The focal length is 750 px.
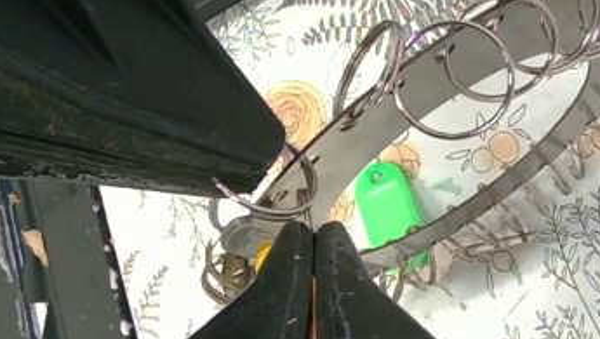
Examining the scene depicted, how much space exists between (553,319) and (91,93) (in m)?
0.211

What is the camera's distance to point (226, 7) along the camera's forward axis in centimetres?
35.4

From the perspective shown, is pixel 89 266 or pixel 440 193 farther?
pixel 89 266

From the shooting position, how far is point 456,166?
29.6 centimetres

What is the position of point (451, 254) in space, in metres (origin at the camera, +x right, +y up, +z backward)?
(0.059, -0.033, -0.293)

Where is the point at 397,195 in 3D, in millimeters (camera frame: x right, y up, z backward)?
(39, -10, -299)

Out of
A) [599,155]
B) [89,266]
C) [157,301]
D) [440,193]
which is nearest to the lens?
[599,155]

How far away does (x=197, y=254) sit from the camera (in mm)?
354

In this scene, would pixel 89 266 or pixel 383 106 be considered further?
pixel 89 266

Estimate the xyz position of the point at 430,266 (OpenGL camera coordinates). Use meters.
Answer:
(0.051, -0.038, -0.296)

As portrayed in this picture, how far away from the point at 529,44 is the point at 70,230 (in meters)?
0.305

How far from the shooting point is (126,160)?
0.406ft

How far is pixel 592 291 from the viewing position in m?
0.265

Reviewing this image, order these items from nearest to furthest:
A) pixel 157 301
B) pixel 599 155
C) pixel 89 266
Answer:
pixel 599 155, pixel 157 301, pixel 89 266

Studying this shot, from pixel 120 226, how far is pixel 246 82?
255 millimetres

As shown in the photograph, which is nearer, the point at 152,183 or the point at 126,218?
the point at 152,183

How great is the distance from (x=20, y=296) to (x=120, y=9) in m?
0.315

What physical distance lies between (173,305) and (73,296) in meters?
0.064

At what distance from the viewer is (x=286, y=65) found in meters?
0.343

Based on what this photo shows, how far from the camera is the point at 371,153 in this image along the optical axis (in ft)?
0.510

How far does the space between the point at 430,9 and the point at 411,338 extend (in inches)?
9.52

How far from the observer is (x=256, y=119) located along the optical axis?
13.9cm

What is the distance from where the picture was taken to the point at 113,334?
0.372 meters
